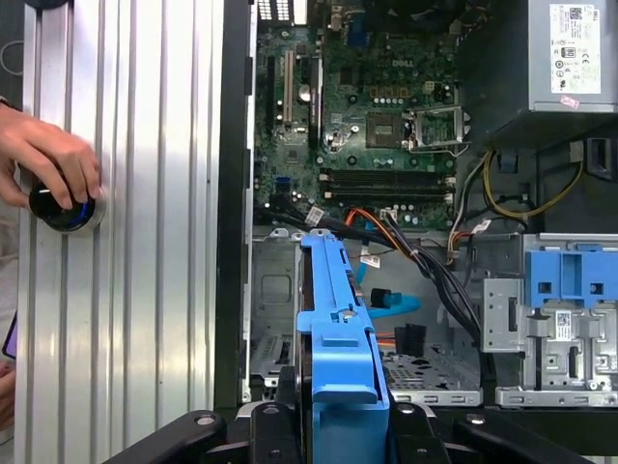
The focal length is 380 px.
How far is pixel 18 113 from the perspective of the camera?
0.44 meters

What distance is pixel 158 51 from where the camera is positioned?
1.586 feet

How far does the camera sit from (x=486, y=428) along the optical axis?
0.348 feet

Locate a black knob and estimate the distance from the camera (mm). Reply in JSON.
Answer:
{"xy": [63, 207], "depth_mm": 417}

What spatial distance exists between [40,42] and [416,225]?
52.8cm

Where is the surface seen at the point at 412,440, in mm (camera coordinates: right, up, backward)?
(27, -52, -97)

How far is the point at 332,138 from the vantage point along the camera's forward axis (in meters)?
0.46

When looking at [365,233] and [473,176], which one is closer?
[365,233]

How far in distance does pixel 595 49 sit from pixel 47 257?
2.016ft

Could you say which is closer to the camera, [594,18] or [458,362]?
[594,18]

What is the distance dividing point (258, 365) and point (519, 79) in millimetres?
342

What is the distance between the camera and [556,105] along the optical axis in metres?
0.32

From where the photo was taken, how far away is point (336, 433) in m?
0.11

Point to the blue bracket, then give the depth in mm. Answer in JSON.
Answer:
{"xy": [337, 320], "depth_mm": 136}

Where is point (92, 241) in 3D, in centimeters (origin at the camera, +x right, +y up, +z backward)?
(-26.7, -0.6, -47.3)

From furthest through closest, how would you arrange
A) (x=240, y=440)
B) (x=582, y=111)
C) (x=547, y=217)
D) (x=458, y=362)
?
(x=547, y=217) → (x=458, y=362) → (x=582, y=111) → (x=240, y=440)

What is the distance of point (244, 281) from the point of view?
11.99 inches

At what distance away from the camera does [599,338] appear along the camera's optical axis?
312 mm
